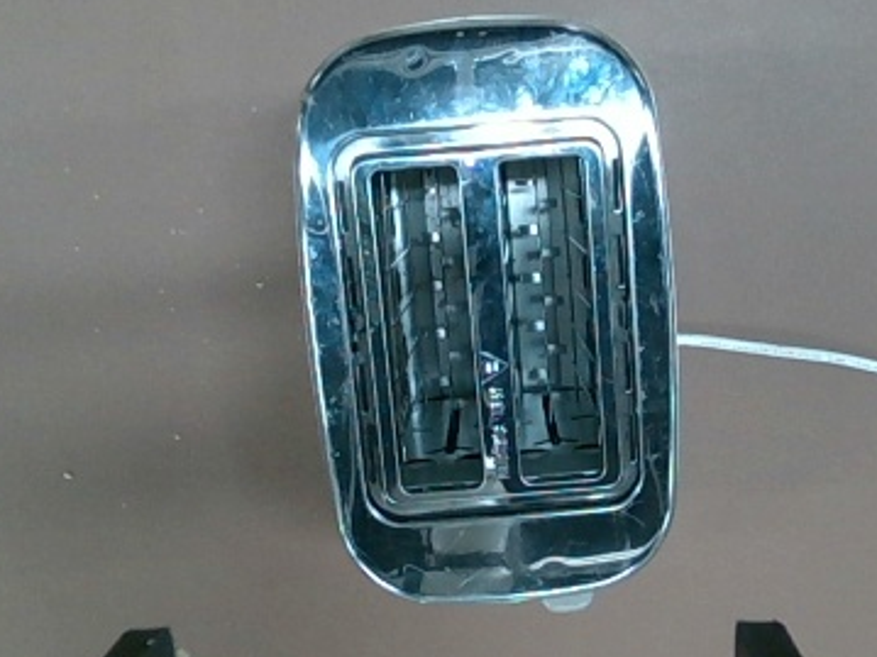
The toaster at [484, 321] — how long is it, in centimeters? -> 24.7 centimeters
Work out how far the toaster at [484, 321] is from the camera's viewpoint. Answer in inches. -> 15.5 inches
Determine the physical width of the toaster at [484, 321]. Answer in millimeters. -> 154 millimeters
